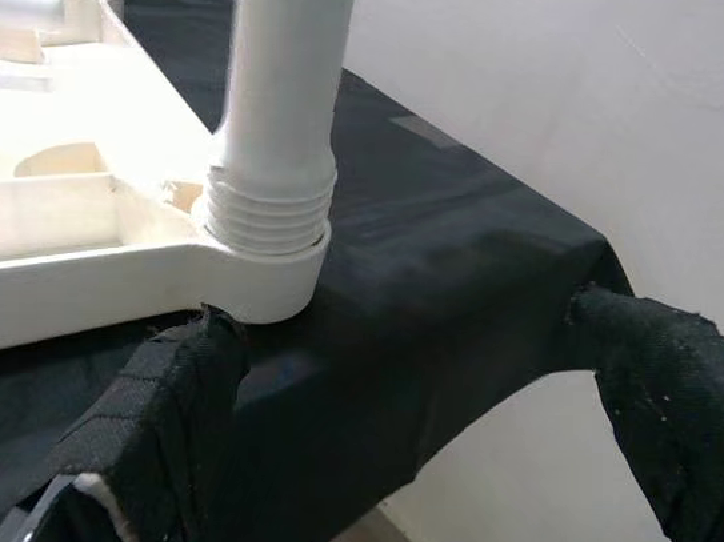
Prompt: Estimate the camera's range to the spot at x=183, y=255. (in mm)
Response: I'd say 197 mm.

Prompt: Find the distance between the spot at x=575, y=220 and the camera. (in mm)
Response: The camera is 397 mm from the spot at x=575, y=220.

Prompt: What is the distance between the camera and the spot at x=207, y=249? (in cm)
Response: It's 19.9 cm away.

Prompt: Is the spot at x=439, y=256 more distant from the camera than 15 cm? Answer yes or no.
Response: Yes.

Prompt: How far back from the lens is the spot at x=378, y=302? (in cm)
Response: Depth: 26.3 cm.

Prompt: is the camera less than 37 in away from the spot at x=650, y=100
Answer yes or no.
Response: Yes.

